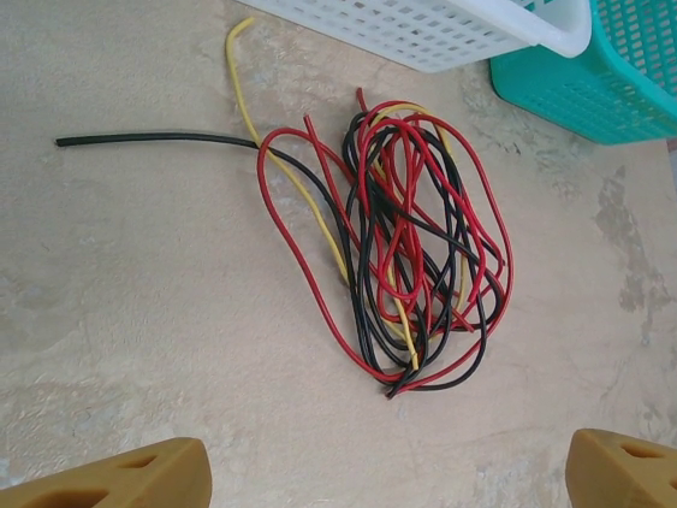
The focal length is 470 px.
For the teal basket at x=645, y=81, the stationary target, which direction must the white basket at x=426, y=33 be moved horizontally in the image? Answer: right
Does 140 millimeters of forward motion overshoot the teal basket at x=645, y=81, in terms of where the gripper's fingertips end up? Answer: no
